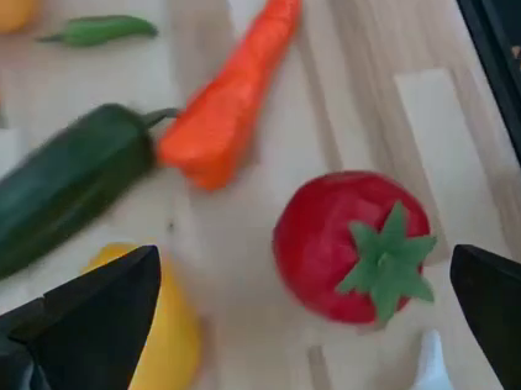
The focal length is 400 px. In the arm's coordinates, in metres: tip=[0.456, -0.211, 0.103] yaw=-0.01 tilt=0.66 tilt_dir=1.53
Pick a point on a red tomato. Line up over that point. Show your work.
Red tomato: pixel (343, 198)
Where the gripper would land: (291, 286)
Offset right in the picture ~ 0.020 m
Offset up in the picture ~ 0.031 m
Picture right, in the arm's axes = (cos(yaw), sin(yaw)) = (cos(-0.01), sin(-0.01)) = (1.000, -0.010)
Picture up, in the arm's axes = (-sin(yaw), cos(yaw)) = (0.010, 1.000)
Move = offset right * picture right + offset up * picture up = 0.020 * (1.000, -0.010) + 0.031 * (0.010, 1.000) = (0.020, 0.031) m
Goal = tip + move = (0.456, -0.211) + (0.020, 0.031) = (0.476, -0.180) m
Length of the move = sqrt(0.020**2 + 0.031**2) = 0.037 m
Lined up to begin with (within 0.02 m)? 0.037 >= 0.02, so no
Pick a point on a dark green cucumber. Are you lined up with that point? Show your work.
Dark green cucumber: pixel (66, 184)
Where the gripper would land: (291, 286)
Offset right in the picture ~ -0.105 m
Offset up in the picture ~ 0.049 m
Picture right, in the arm's axes = (cos(yaw), sin(yaw)) = (cos(-0.01), sin(-0.01)) = (1.000, -0.010)
Picture up, in the arm's axes = (-sin(yaw), cos(yaw)) = (0.010, 1.000)
Move = offset right * picture right + offset up * picture up = -0.105 * (1.000, -0.010) + 0.049 * (0.010, 1.000) = (-0.105, 0.050) m
Goal = tip + move = (0.456, -0.211) + (-0.105, 0.050) = (0.351, -0.161) m
Length of the move = sqrt((-0.105)**2 + 0.050**2) = 0.116 m
Lined up (within 0.02 m)? 0.116 >= 0.02, so no
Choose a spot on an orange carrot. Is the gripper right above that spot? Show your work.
Orange carrot: pixel (204, 145)
Where the gripper would land: (291, 286)
Offset right in the picture ~ -0.039 m
Offset up in the picture ~ 0.065 m
Picture right, in the arm's axes = (cos(yaw), sin(yaw)) = (cos(-0.01), sin(-0.01)) = (1.000, -0.010)
Picture up, in the arm's axes = (-sin(yaw), cos(yaw)) = (0.010, 1.000)
Move = offset right * picture right + offset up * picture up = -0.039 * (1.000, -0.010) + 0.065 * (0.010, 1.000) = (-0.038, 0.065) m
Goal = tip + move = (0.456, -0.211) + (-0.038, 0.065) = (0.418, -0.146) m
Length of the move = sqrt((-0.038)**2 + 0.065**2) = 0.075 m
Lined up (within 0.02 m)? 0.075 >= 0.02, so no
